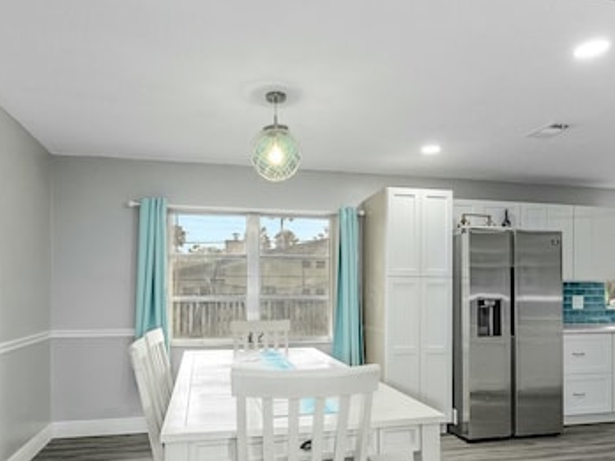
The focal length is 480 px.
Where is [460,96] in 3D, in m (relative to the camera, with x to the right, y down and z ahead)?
(0.91, -0.78, 2.98)

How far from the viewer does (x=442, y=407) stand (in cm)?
415

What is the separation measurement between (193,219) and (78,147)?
111 cm

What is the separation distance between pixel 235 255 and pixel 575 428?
12.0 ft

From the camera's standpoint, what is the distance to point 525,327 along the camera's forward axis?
4245 millimetres

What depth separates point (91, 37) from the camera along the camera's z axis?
7.51 feet

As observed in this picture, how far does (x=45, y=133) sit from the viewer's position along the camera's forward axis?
3.66 meters

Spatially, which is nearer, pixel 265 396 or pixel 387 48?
pixel 265 396

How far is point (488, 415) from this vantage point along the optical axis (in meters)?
4.02

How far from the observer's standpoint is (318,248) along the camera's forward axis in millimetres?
4741

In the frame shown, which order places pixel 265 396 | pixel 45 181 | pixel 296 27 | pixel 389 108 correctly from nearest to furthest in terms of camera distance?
1. pixel 265 396
2. pixel 296 27
3. pixel 389 108
4. pixel 45 181

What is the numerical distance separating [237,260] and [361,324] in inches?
52.7

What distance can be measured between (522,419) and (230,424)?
3.43 meters

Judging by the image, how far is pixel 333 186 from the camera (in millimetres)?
4745

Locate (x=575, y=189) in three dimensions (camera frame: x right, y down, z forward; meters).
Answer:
(2.97, -0.42, 5.41)

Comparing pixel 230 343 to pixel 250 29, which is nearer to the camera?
pixel 250 29

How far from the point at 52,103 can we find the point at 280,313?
255 centimetres

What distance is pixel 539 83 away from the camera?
280 centimetres

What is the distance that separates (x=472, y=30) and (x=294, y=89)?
1022mm

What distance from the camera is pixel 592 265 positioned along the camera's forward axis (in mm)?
4967

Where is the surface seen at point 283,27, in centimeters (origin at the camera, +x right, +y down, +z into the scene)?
(-11, -87, 220)

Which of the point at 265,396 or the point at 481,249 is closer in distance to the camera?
the point at 265,396

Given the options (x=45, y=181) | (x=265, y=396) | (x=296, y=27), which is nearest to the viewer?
(x=265, y=396)
